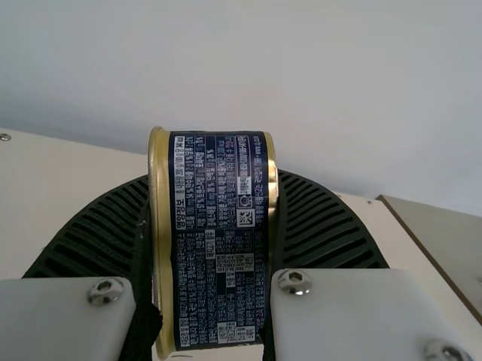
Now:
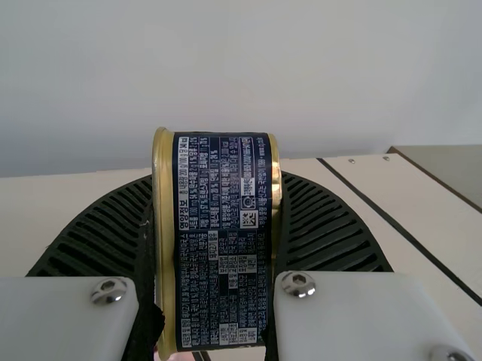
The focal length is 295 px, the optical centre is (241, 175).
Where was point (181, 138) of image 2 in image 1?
on the gripper
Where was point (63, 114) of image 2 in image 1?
[150, 121]
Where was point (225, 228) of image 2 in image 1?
moved
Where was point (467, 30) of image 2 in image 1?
[444, 123]
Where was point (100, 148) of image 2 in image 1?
hidden
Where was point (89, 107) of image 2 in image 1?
[166, 120]
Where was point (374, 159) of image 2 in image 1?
[360, 200]
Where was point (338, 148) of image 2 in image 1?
[330, 187]
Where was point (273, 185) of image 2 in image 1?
moved
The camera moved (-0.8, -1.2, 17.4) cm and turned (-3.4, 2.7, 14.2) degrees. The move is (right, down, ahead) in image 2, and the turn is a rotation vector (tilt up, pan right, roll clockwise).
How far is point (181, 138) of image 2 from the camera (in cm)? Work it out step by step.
Match in image 1: it moves with the camera, so can't triangulate
Depth by eye ≈ 11.0 cm
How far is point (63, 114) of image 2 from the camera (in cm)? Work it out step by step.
Match in image 1: (150, 121)
Lens distortion: small
Without the rotation = (150, 121) rotated by (3.4, -2.7, -14.2) degrees = (121, 128)
Parallax in x = 121 - 63 = 58 px
Pixels from centre = 121 - 241 = -120 px
Depth = (focal length × move right - pixels from centre × move ahead) / parallax = (295 × (-0.8) - (-120) × 17.4) / 58 = (-236 - (-2088)) / 58 = 1852 / 58 = 31.9 cm
